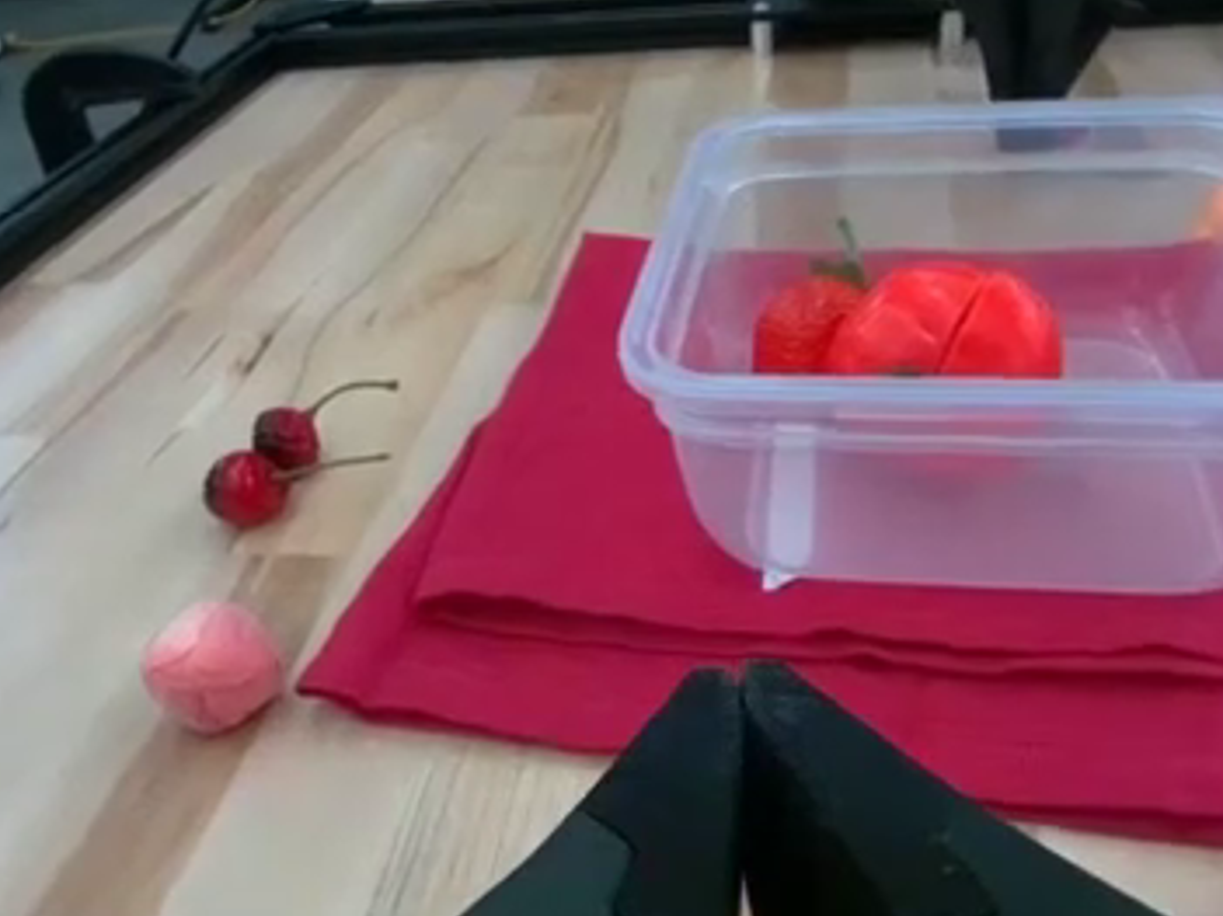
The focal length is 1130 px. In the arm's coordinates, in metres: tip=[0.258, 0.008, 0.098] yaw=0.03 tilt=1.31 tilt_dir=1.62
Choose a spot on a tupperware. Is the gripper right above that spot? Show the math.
Tupperware: pixel (1029, 489)
Where the gripper would land: below the image
Gap right in the image: about 0.076 m
Gap up in the image: about 0.133 m
Image right, in the arm's axes = (cos(yaw), sin(yaw)) = (cos(0.03), sin(0.03)) = (1.000, 0.030)
Image up, in the arm's axes = (-sin(yaw), cos(yaw)) = (-0.030, 1.000)
Move = gap right * image right + gap up * image up = 0.076 * (1.000, 0.030) + 0.133 * (-0.030, 1.000) = (0.072, 0.135) m
New position = tip + move = (0.258, 0.008) + (0.072, 0.135) = (0.330, 0.143) m
Distance to move = sqrt(0.072^2 + 0.135^2) = 0.153 m
Lined up (within 0.02 m)? 0.153 >= 0.02, so no
